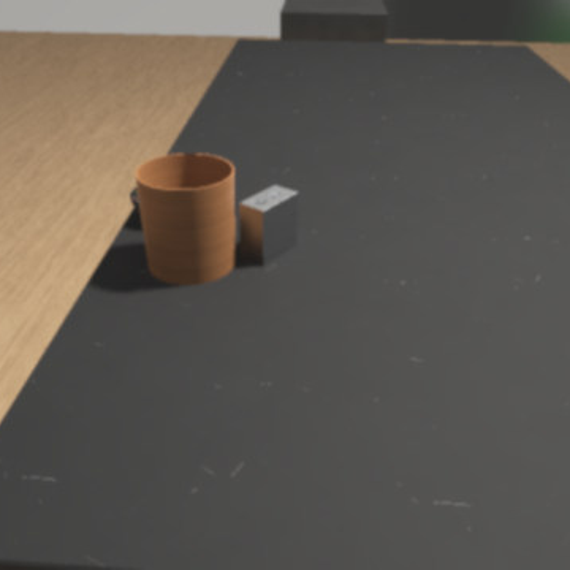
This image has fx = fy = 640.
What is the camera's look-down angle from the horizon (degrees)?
32 deg

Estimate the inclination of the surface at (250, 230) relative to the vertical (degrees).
0 deg

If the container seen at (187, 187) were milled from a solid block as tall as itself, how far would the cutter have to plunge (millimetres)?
112 mm

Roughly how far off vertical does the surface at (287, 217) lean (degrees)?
0 deg

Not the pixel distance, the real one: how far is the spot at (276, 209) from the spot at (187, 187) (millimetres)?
116 mm

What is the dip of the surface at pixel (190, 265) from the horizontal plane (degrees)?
88 deg

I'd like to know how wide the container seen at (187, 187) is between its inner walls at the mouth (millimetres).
105 mm

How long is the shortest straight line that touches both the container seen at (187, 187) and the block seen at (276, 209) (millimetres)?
6 mm

